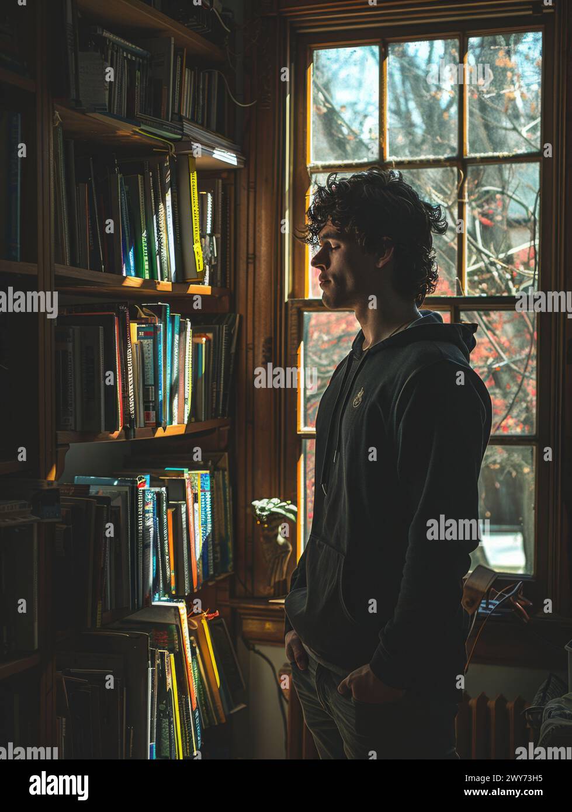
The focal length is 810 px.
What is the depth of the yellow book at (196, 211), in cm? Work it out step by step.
Endpoints: (191, 158), (200, 278)
Real size ≈ 33.5 cm
Size in pixels = √((200 - 191)² + (278 - 158)²) = 120 px
Distance = focal length · real size / size in pixels = 810 · 33.5 / 120 = 226.1 cm
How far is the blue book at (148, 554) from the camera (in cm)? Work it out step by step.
Endpoints: (149, 488), (149, 606)
Real size ≈ 29.6 cm
Size in pixels = 606 - 488 = 118 px
Distance = focal length · real size / size in pixels = 810 · 29.6 / 118 = 203.2 cm
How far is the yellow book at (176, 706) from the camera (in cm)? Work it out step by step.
Endpoints: (172, 654), (180, 759)
Real size ≈ 27.9 cm
Size in pixels = √((180 - 172)² + (759 - 654)²) = 105 px
Distance = focal length · real size / size in pixels = 810 · 27.9 / 105 = 215.2 cm
